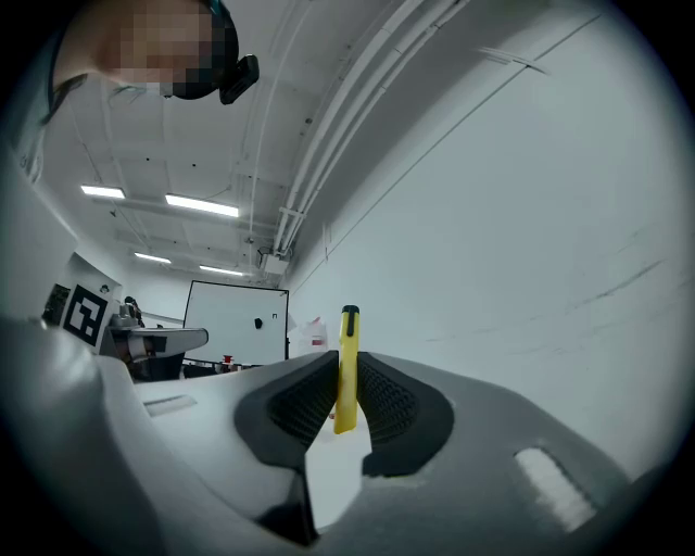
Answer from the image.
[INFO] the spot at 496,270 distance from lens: 0.51 metres
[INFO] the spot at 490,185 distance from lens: 0.53 metres
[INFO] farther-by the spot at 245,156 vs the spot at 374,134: 0.47 metres
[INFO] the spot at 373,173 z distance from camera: 1.46 metres
